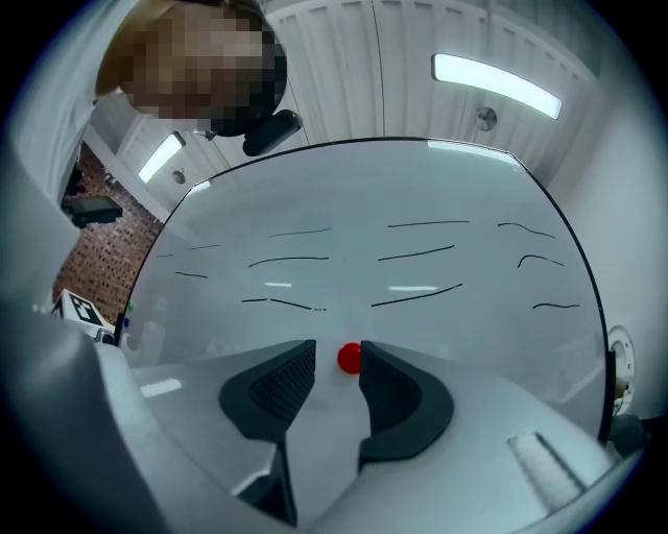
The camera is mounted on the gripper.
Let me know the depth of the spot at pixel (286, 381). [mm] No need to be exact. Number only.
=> 66
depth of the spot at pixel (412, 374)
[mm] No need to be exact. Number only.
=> 52
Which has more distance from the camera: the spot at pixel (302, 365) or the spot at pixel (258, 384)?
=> spot at pixel (302, 365)
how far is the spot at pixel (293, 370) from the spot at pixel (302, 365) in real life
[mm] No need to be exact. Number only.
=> 9
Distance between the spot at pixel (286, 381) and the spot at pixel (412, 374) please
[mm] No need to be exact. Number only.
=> 59
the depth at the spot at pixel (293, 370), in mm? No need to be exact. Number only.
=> 72
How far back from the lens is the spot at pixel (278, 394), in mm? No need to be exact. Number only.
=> 60
